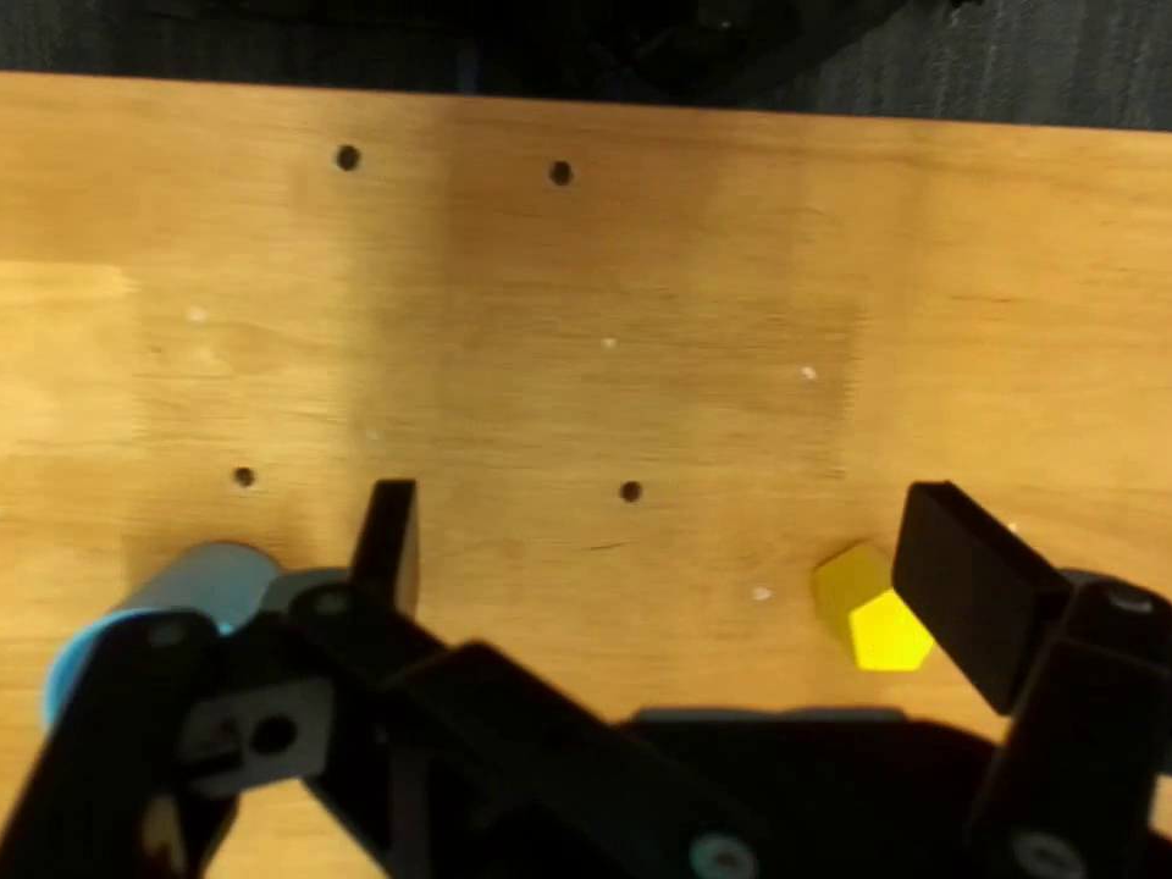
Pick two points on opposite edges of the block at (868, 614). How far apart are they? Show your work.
True span ≈ 5.3 cm
Opposite edges: (837, 556), (899, 671)
Apparent span = √((899 − 837)² + (671 − 556)²) = 131 px
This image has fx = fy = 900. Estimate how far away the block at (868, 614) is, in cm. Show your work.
Distance from the camera = focal length × true span / apparent span = 900 × 5.3 / 131 = 36.4 cm
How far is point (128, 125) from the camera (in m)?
0.346
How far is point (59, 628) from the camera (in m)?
0.393
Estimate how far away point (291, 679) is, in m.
0.109
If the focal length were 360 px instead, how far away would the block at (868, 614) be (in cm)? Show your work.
Distance from the camera = focal length × true span / apparent span = 360 × 5.3 / 131 = 14.6 cm
